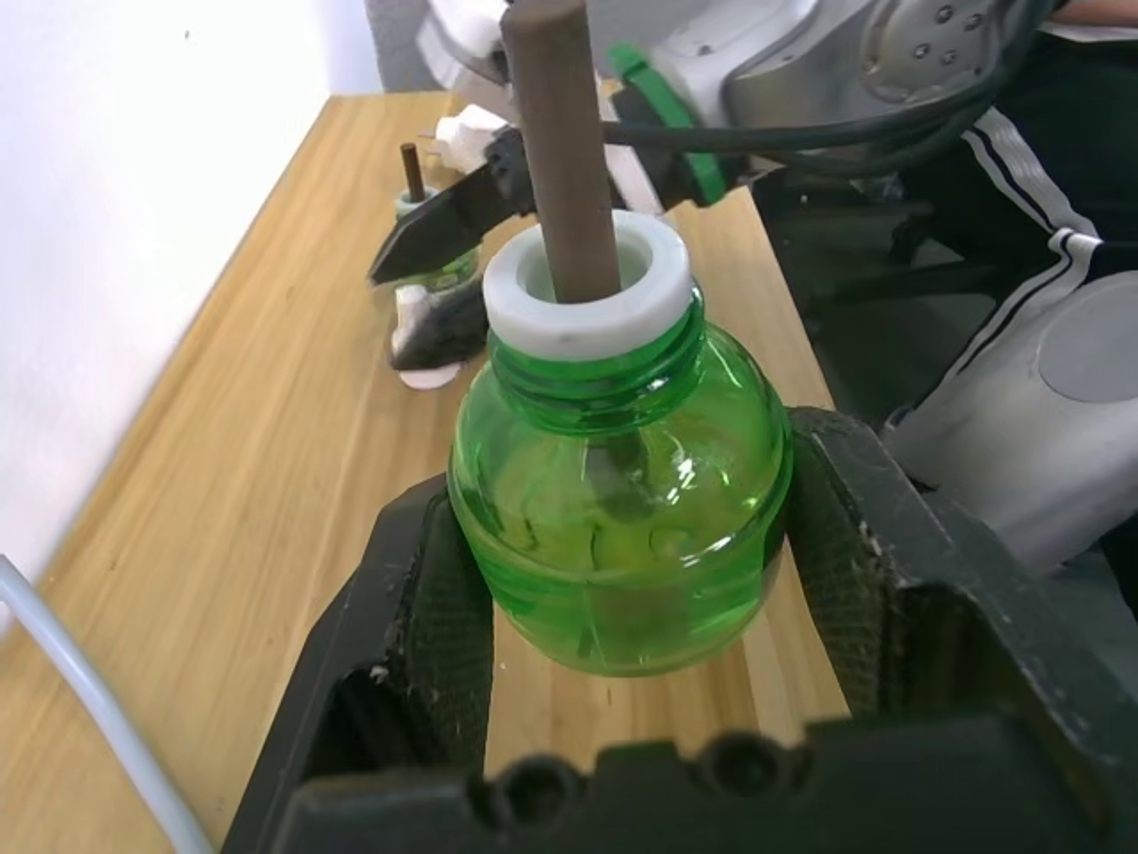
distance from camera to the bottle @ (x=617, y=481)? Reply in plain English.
The depth is 76 millimeters.
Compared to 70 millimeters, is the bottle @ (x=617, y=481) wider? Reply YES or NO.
NO
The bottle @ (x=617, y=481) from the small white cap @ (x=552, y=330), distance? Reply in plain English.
Approximately 19 millimeters.
